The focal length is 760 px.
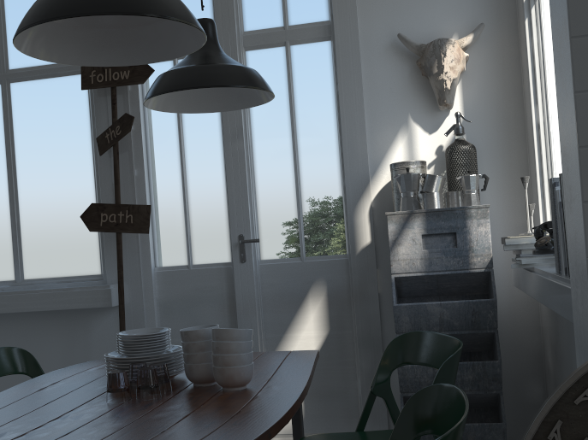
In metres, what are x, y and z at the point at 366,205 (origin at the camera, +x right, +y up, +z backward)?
(0.43, 0.09, -4.49)

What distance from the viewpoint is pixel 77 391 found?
2.72 m

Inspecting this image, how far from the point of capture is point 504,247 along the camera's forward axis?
11.9 feet

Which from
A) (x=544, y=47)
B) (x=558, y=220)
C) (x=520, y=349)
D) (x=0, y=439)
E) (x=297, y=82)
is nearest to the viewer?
(x=0, y=439)

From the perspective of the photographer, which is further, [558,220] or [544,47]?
[544,47]

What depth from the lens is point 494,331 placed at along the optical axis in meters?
3.74

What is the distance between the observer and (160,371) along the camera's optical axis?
9.42 metres

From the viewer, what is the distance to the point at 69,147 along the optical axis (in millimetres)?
4911

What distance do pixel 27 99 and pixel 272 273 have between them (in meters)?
2.00

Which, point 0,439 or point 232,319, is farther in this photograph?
point 232,319

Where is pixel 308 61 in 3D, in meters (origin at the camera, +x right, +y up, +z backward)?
(0.09, 0.97, -4.65)

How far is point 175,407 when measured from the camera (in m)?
2.35

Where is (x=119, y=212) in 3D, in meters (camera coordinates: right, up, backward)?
(-1.06, 0.05, -4.57)

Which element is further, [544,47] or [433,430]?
[544,47]

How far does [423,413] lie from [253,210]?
265 cm

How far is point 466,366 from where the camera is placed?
370 centimetres

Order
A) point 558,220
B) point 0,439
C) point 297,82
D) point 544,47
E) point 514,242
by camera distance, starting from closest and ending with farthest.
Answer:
point 0,439
point 558,220
point 514,242
point 544,47
point 297,82

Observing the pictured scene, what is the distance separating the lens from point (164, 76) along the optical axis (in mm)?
3574

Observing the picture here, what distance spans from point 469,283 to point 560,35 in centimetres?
187

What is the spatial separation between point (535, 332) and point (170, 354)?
2.40 metres

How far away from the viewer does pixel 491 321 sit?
3728mm

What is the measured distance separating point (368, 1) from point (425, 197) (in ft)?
4.26

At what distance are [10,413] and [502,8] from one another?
341cm
